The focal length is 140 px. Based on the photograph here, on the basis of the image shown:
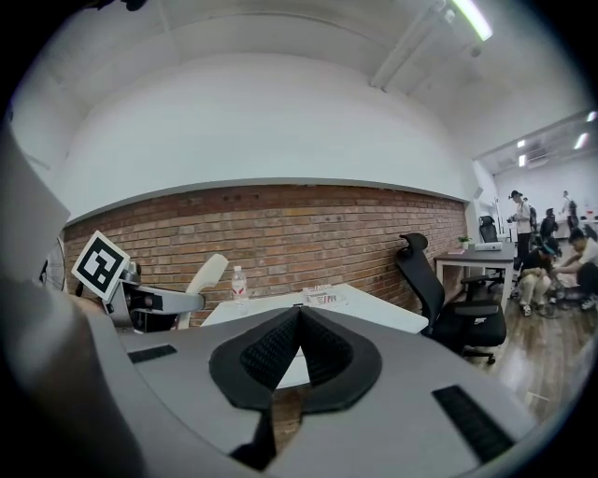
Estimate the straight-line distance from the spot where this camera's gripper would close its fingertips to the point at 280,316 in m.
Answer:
0.01

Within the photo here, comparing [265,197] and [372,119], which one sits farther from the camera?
[372,119]

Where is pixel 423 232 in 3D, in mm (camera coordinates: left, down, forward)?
(-1235, -48, 1157)

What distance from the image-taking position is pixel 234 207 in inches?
31.83

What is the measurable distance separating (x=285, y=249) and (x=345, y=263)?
16.51 inches

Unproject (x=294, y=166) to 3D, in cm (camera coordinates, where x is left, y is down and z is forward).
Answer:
(3.5, -41.1, 76.3)

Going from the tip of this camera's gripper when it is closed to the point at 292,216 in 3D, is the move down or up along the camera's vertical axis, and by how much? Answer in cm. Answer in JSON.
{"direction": "up", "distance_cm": 19.0}

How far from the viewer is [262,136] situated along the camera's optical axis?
2.404 ft

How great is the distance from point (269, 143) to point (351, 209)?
2.308ft

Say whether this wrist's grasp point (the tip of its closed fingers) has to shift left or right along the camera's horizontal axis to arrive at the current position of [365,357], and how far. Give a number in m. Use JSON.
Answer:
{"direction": "right", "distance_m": 0.035}

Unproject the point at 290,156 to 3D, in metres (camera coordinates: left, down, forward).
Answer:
(0.063, -0.479, 0.762)

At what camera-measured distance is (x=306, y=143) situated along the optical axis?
2.599 ft

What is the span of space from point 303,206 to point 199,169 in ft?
2.16

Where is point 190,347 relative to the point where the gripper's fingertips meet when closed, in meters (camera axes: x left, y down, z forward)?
(0.044, -0.002, -0.062)

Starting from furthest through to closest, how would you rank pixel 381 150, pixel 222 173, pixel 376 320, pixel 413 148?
pixel 413 148, pixel 381 150, pixel 222 173, pixel 376 320

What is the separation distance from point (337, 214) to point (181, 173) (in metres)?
1.00

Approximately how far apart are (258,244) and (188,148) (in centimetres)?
73.2

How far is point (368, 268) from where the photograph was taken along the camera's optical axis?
97.3 cm

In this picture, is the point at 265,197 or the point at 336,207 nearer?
the point at 265,197

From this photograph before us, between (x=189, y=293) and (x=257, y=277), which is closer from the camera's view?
(x=189, y=293)

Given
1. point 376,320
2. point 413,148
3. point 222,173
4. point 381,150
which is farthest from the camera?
point 413,148

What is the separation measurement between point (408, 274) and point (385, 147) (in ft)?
3.28

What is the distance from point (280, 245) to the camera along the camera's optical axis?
852mm

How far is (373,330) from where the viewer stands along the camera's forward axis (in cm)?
6.9

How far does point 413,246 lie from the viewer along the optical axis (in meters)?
0.81

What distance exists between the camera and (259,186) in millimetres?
850

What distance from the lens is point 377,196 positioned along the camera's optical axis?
1.04 meters
